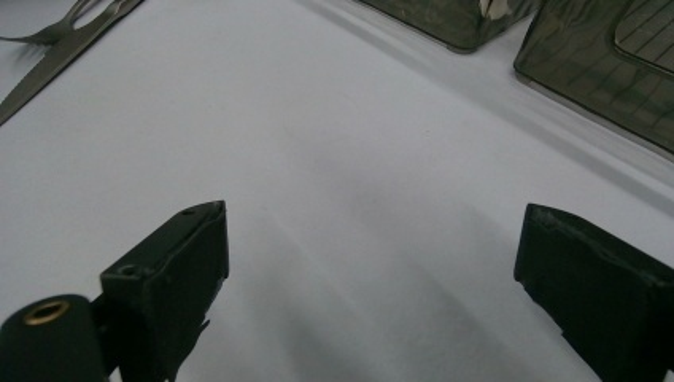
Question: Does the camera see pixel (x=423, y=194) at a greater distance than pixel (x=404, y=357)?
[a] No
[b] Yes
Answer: b

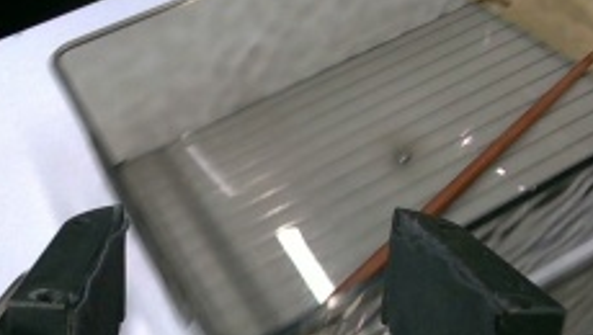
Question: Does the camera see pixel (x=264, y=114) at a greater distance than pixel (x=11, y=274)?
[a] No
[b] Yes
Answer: b

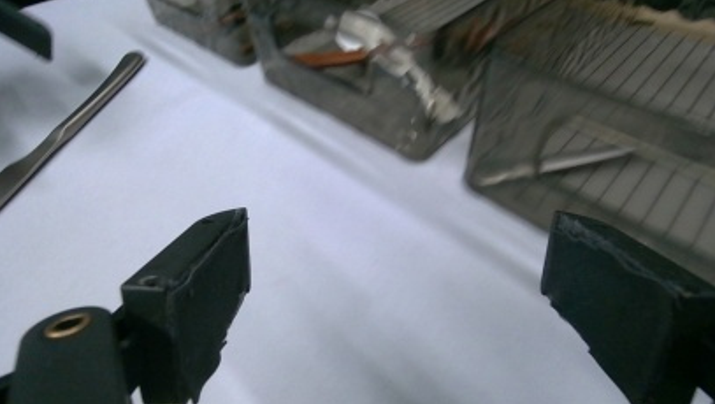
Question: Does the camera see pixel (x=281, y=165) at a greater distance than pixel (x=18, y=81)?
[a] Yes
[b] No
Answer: b

